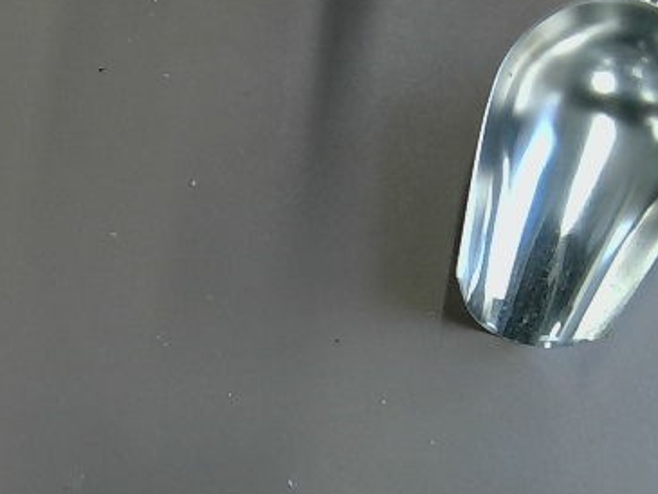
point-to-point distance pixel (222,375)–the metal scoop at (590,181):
18.0 centimeters
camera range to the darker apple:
Not visible
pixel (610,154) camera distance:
36.7 centimeters
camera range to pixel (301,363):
36.5 centimeters
